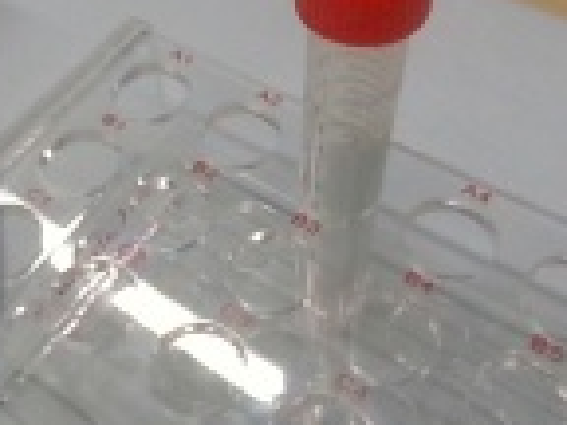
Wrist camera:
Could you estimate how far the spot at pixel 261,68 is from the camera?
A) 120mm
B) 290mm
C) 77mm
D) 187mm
B
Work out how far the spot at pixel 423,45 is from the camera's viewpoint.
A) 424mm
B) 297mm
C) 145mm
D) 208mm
B
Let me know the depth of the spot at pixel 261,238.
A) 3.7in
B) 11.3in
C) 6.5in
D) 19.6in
C
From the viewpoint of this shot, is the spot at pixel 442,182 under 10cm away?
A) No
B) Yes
A
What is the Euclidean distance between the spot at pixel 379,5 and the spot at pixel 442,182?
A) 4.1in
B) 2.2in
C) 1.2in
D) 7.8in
B
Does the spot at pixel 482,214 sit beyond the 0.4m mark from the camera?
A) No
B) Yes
A
